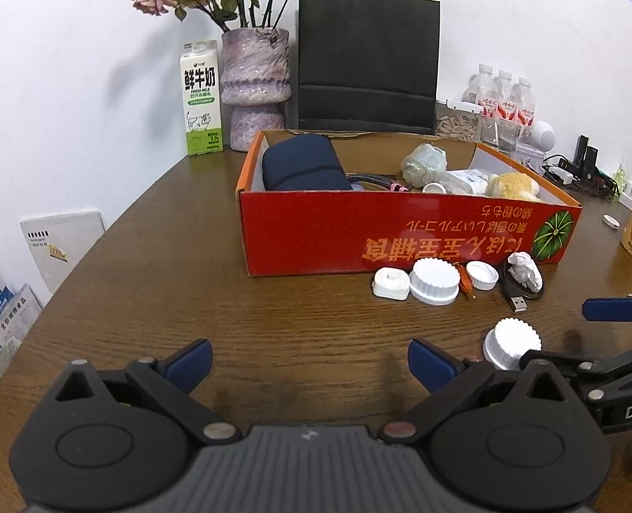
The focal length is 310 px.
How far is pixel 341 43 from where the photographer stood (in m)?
0.452

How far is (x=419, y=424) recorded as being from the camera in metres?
0.061

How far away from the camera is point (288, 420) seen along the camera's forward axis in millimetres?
141

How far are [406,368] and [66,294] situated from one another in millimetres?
286

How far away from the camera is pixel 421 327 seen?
197 millimetres

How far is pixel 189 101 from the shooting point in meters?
0.501

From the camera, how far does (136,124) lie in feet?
1.990

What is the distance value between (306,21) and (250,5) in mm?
105

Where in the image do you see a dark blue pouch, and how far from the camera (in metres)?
(304, 163), 0.266 metres

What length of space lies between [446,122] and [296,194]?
1.596 ft

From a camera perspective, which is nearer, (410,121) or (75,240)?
(410,121)

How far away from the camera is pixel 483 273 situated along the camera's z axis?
23.1 centimetres

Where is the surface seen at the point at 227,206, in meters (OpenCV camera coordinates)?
(-0.105, -0.060, 0.353)

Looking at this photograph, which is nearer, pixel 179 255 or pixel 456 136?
pixel 179 255

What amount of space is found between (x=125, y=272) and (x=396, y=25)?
566mm

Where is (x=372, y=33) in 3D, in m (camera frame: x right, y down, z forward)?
(0.102, -0.401, 0.439)

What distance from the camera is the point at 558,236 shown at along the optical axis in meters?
0.241

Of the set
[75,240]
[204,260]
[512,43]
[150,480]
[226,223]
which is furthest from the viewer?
[75,240]
